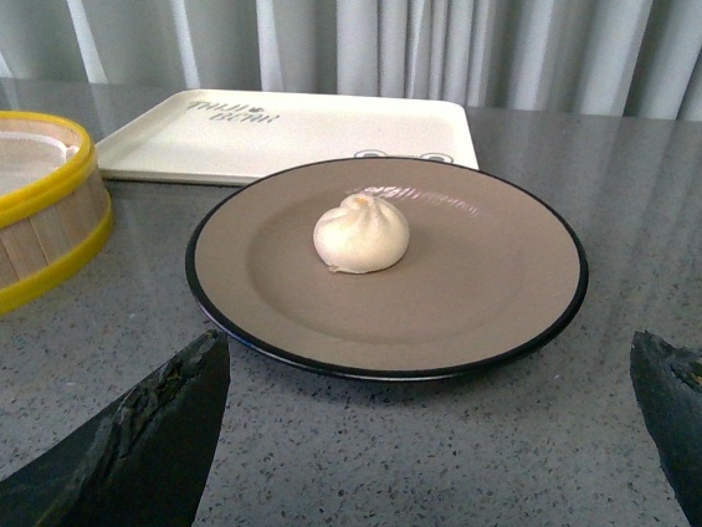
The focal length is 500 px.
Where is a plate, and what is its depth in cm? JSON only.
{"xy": [487, 281], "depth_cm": 29.5}
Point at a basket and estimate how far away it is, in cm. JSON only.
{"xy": [46, 225], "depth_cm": 30.4}
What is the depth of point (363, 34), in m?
0.654
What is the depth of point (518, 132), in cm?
61.6
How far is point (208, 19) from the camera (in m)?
0.690
